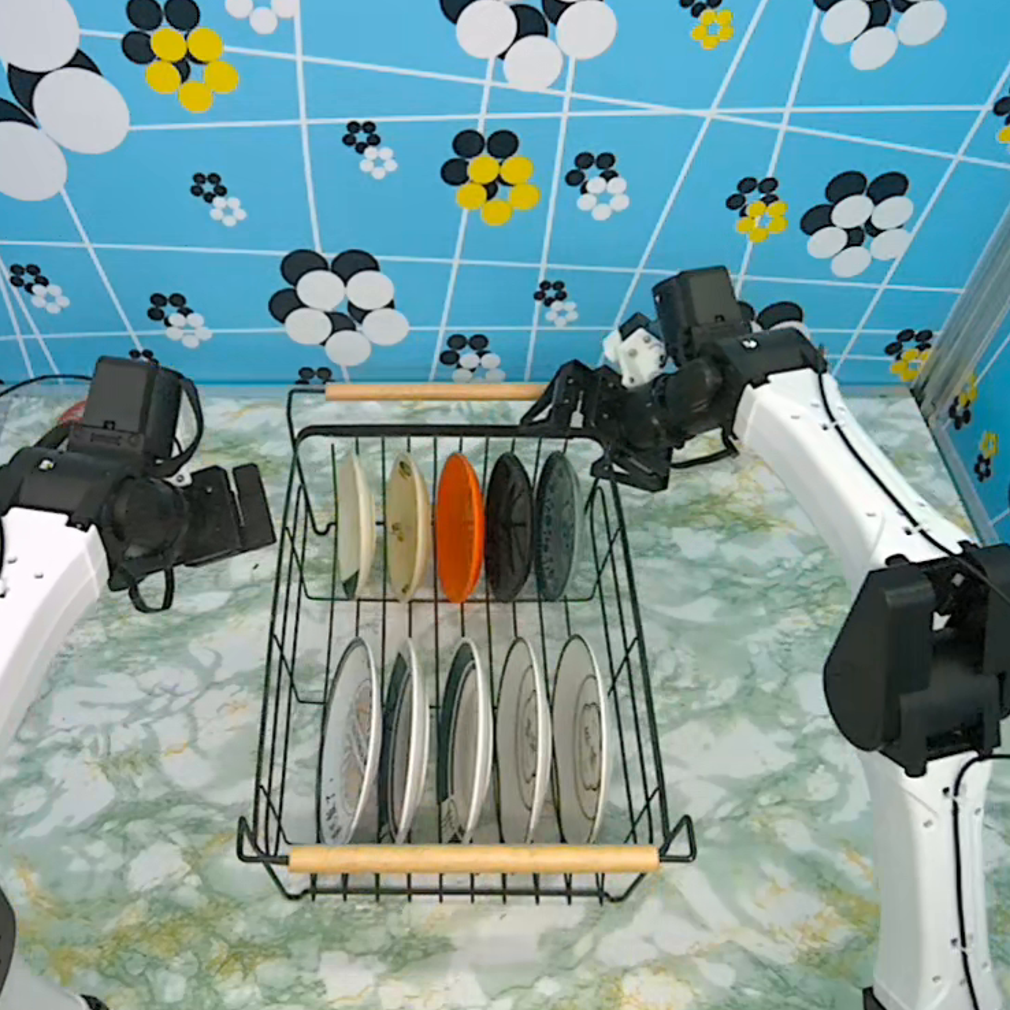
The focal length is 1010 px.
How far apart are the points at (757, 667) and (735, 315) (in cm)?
37.9
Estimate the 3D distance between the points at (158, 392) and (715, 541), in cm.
67.5
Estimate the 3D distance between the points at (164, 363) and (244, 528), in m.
0.539
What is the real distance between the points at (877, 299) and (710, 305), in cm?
48.6
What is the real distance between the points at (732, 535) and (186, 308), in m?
0.670
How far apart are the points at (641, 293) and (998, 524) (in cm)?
48.4
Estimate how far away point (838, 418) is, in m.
0.676
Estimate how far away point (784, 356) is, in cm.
72.4
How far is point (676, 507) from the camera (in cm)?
112.3
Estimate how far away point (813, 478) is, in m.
0.660
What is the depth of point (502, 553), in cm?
103.2
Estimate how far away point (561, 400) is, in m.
0.875
